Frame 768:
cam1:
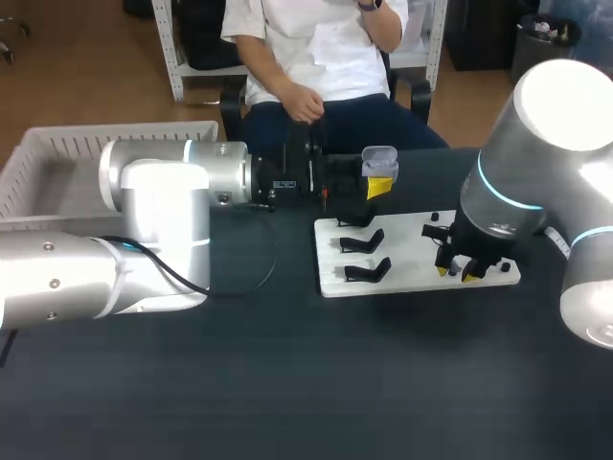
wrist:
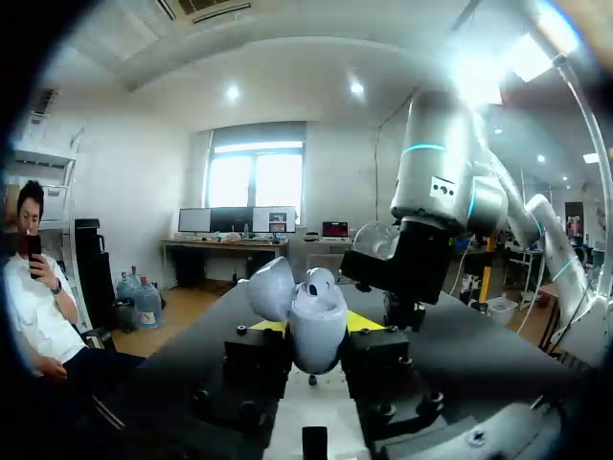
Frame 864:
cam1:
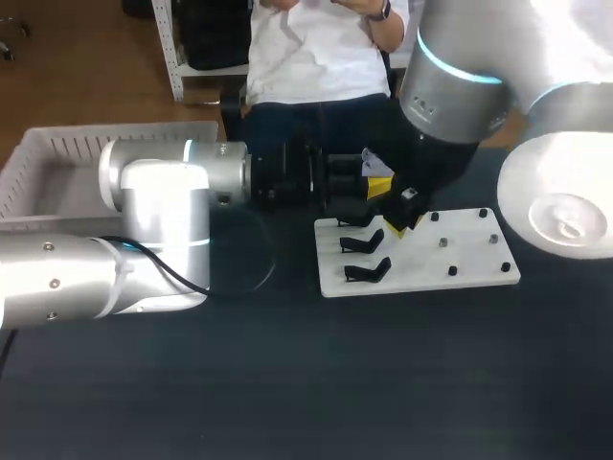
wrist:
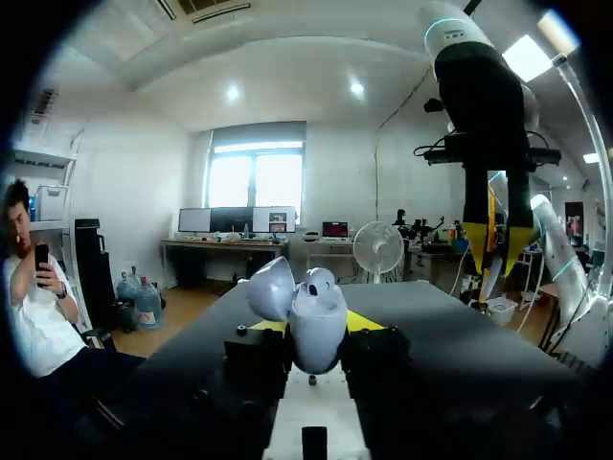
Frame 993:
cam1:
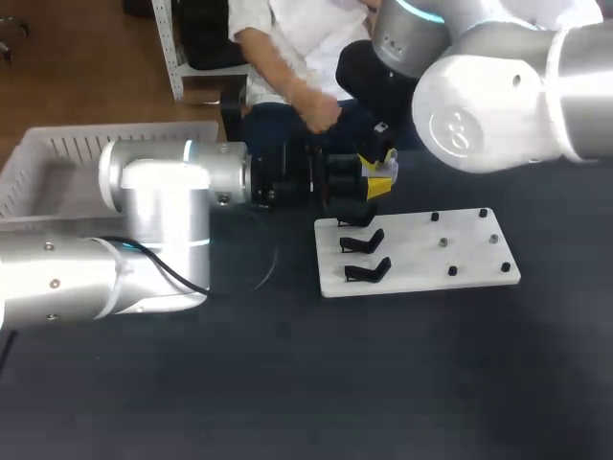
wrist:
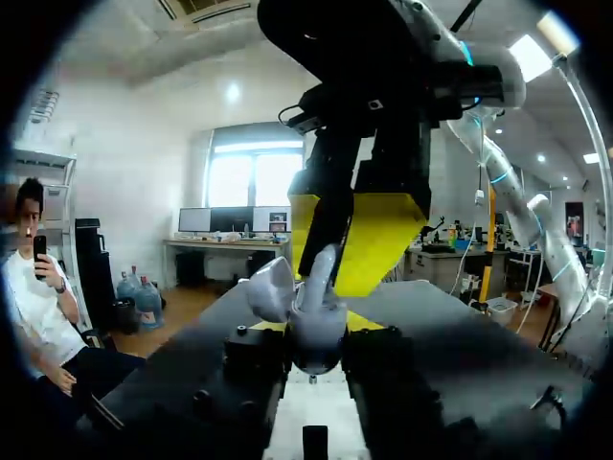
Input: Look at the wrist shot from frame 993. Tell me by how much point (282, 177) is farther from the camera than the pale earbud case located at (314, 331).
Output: Approximately 2.84 m.
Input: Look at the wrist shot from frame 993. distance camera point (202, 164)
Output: Approximately 2.76 m.
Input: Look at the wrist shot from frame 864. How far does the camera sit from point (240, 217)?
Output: Approximately 2.51 m.
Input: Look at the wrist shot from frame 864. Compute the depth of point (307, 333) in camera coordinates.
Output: Approximately 0.09 m.
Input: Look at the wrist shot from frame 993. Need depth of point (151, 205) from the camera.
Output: Approximately 1.90 m.
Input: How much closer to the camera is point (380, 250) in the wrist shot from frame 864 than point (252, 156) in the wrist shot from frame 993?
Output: 1.72 m.
